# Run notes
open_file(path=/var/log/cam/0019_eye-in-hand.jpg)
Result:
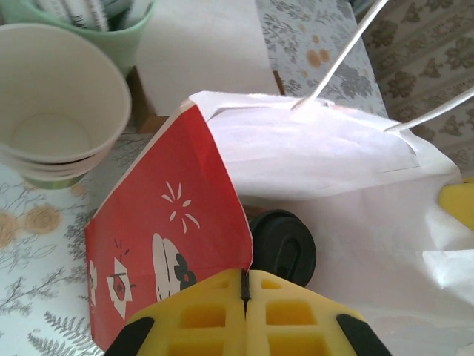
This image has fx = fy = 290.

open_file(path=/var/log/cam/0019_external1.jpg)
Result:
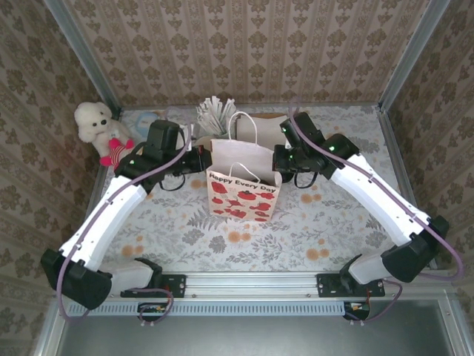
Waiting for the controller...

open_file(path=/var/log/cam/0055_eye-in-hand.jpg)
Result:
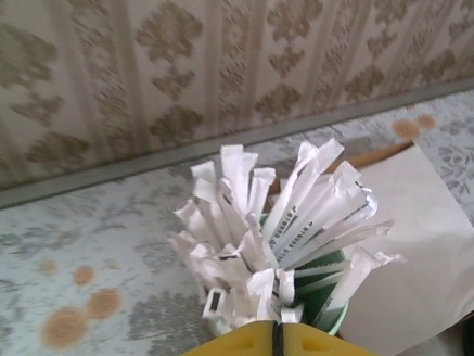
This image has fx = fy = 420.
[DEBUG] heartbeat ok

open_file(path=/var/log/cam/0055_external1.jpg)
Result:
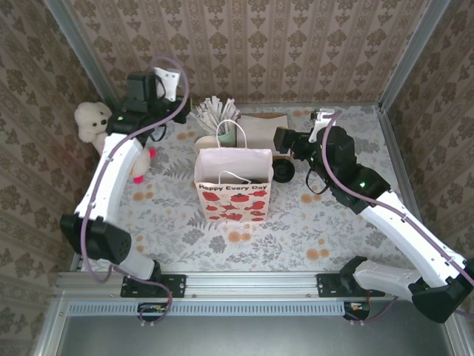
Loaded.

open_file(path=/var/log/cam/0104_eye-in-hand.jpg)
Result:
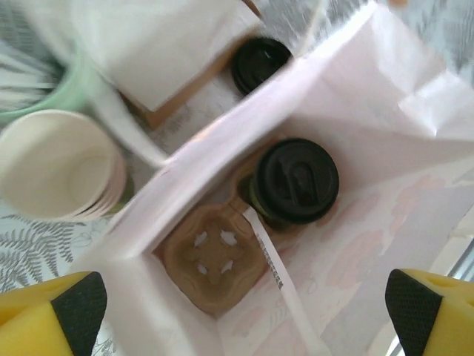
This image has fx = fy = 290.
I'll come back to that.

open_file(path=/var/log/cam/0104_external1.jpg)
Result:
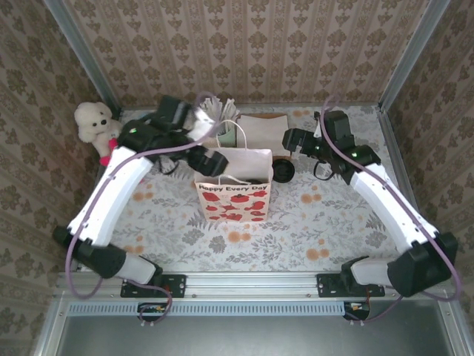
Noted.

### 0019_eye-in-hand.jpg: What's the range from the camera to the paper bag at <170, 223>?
Close to 127 mm.

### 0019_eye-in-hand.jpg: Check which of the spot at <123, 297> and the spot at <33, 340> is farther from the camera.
The spot at <33, 340> is further.

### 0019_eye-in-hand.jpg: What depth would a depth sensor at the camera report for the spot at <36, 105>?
Close to 241 mm.

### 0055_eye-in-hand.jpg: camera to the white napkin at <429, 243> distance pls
Approximately 444 mm.

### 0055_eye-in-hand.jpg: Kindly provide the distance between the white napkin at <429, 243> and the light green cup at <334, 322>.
Straight line: 217 mm.

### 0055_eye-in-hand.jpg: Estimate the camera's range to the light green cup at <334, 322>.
It's roughly 283 mm from the lens.

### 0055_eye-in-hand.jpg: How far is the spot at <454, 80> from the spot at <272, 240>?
My estimate is 550 mm.

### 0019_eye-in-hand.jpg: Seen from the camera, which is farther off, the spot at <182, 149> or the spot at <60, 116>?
The spot at <60, 116>, it's more distant.

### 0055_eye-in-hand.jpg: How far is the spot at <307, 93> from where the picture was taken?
Approximately 589 mm.

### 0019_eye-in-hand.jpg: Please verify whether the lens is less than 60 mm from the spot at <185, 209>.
no

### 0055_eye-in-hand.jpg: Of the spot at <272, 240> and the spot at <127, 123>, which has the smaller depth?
The closer one is the spot at <272, 240>.

